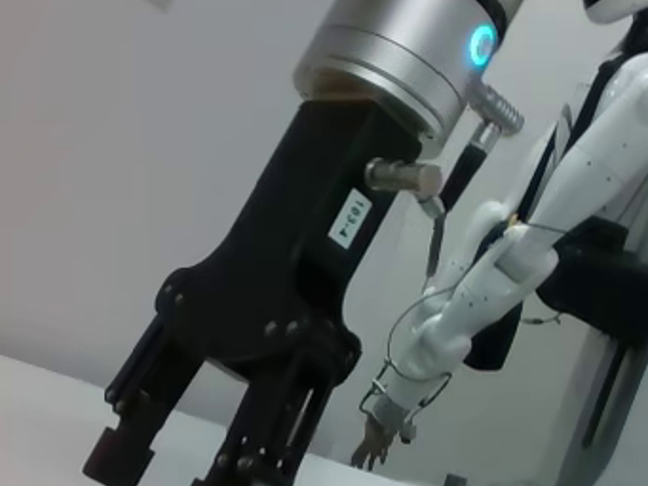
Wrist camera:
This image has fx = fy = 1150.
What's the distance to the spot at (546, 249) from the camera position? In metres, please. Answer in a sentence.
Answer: In camera coordinates, the spot at (546, 249) has a depth of 1.848 metres.
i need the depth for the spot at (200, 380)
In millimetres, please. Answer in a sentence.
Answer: Relative to the camera, the spot at (200, 380) sits at a depth of 800 millimetres.
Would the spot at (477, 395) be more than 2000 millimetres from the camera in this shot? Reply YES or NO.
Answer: YES
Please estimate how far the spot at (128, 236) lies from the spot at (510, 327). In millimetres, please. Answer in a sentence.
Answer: The distance of the spot at (128, 236) from the spot at (510, 327) is about 1276 millimetres.
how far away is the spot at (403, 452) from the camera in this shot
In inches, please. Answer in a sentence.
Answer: The distance between the lens and the spot at (403, 452) is 110.5 inches.
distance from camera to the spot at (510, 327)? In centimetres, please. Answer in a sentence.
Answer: The z-distance from the camera to the spot at (510, 327) is 197.5 centimetres.
